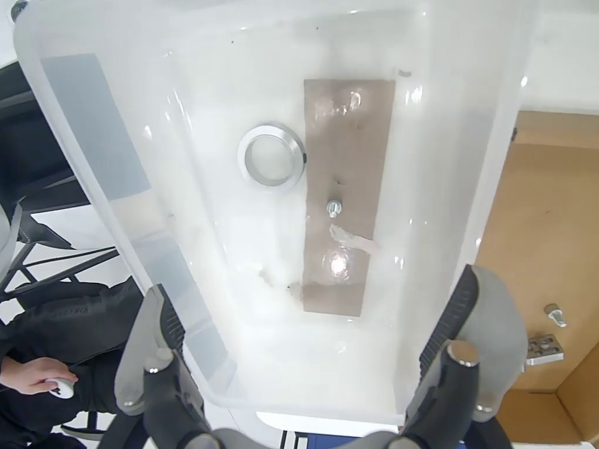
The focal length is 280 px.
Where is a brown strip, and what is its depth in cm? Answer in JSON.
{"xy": [348, 148], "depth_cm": 20.7}
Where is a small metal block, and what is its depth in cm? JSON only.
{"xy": [543, 346], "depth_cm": 27.8}
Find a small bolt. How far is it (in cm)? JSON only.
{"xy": [334, 208], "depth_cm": 23.1}
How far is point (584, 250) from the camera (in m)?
0.223
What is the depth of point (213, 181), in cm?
23.5
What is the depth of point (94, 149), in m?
0.137
